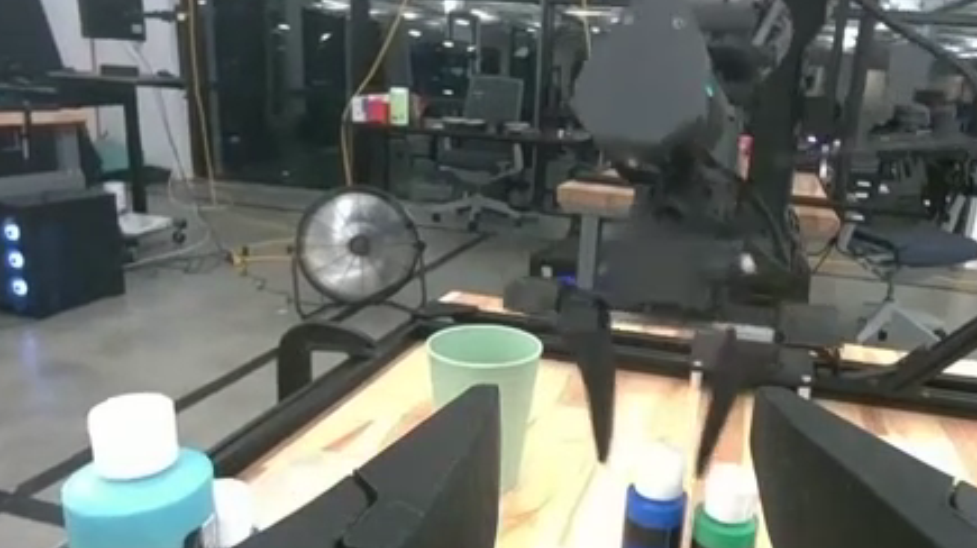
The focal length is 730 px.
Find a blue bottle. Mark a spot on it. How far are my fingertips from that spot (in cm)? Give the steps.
Where the fingertips would meet: at (647, 420), depth ≈ 11.0 cm
Blue bottle: at (138, 499), depth ≈ 25.6 cm
Ahead = object depth - fingertip depth = 25.6 - 11.0 = 14.6 cm
Right of the fingertips ≈ -16.7 cm
Down from the fingertips ≈ 5.4 cm
Straight-line distance = sqrt(ahead^2 + right^2 + down^2) = sqrt(14.6^2 + (-16.7)^2 + 5.4^2) = 22.8 cm
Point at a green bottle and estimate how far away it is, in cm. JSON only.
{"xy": [726, 524], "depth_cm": 37.2}
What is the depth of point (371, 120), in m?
4.470
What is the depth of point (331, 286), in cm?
335.6
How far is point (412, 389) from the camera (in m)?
0.692
